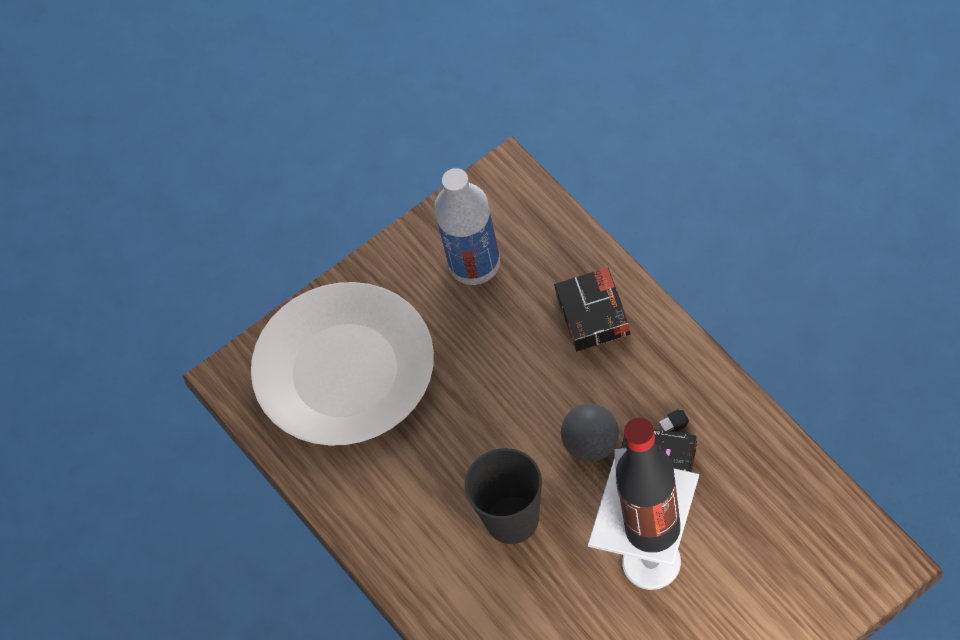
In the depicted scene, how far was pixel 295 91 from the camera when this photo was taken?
14.243ft

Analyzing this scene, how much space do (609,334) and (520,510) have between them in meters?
0.242

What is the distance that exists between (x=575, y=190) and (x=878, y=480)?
2.205 feet

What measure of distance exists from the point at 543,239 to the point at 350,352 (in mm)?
273

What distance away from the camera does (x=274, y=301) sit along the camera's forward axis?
415.6 centimetres

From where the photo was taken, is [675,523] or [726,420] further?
[726,420]

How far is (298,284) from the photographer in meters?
4.166

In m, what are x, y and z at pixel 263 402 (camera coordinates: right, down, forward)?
(-0.255, 0.097, 3.195)

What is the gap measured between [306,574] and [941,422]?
37.15 inches

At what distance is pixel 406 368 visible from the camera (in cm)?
321.1

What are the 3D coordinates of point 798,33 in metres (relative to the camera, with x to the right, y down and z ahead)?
(0.502, -0.452, 4.283)

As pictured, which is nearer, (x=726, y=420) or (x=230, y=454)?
(x=726, y=420)

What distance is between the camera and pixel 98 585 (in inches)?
155.80

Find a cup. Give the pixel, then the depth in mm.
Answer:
(505, 493), 3112 mm

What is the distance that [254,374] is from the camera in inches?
126.54

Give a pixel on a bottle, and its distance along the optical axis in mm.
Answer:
(647, 490), 2783 mm

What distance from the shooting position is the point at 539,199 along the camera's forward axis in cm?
331.3

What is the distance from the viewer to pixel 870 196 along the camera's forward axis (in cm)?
412.4
